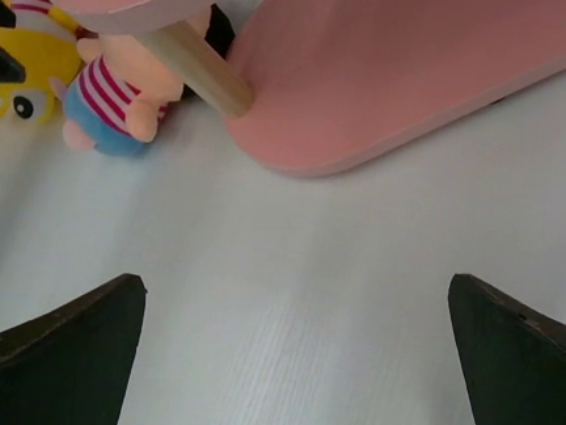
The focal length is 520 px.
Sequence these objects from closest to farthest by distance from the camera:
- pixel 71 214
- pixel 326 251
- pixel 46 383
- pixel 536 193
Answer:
pixel 46 383
pixel 536 193
pixel 326 251
pixel 71 214

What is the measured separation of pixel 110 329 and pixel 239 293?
244 mm

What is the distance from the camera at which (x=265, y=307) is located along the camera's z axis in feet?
1.153

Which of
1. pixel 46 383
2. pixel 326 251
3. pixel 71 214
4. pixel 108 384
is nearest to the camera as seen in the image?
pixel 46 383

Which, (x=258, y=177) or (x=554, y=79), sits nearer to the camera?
(x=554, y=79)

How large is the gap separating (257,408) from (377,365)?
0.086 m

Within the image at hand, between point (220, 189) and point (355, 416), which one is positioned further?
point (220, 189)

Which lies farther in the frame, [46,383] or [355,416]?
[355,416]

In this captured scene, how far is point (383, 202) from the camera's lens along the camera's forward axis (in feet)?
1.096

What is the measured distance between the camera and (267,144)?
1.210ft

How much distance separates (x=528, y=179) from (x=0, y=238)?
495mm

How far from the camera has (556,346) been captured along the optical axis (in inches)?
3.52

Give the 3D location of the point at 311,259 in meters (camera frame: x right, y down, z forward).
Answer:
(0.019, 0.031, 0.347)

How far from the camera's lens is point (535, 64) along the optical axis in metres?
0.293

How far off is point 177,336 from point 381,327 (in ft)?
0.516

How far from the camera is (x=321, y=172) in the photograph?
13.87 inches

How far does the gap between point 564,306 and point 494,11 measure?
18.4 cm

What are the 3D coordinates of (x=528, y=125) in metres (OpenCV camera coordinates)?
(0.149, -0.053, 0.304)

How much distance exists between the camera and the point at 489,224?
29.5 cm

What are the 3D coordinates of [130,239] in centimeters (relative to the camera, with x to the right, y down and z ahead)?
(-12.8, 2.3, 43.9)

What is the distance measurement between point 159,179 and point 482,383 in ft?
1.206

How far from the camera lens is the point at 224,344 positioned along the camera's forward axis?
14.10 inches

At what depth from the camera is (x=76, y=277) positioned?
0.456 meters
